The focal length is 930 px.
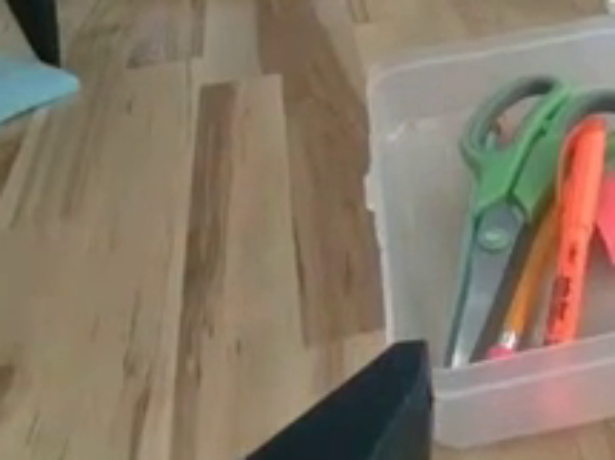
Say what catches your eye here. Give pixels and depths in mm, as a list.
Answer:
- orange marker [570,232]: 326 mm

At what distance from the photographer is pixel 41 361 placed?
35.9cm

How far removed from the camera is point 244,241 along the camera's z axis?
1.298 ft

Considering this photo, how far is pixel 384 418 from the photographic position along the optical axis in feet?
0.277

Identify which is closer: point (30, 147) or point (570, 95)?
point (570, 95)

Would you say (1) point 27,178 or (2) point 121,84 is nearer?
(1) point 27,178

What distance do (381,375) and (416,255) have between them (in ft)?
0.882

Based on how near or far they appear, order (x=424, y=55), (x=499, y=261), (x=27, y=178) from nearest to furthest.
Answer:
1. (x=499, y=261)
2. (x=424, y=55)
3. (x=27, y=178)

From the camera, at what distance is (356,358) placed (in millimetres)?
325

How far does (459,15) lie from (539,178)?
0.219 meters

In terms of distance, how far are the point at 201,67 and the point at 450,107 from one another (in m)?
0.169

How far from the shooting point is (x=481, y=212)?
13.84 inches

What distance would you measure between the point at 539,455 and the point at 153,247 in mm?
195

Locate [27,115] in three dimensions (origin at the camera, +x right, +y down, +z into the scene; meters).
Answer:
(-0.143, -0.060, 0.532)

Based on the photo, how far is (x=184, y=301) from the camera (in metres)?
0.371

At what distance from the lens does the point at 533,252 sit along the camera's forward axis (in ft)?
1.084

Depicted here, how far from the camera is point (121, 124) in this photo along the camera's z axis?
50.3cm

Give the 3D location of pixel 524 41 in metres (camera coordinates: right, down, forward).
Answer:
(0.100, -0.087, 0.418)
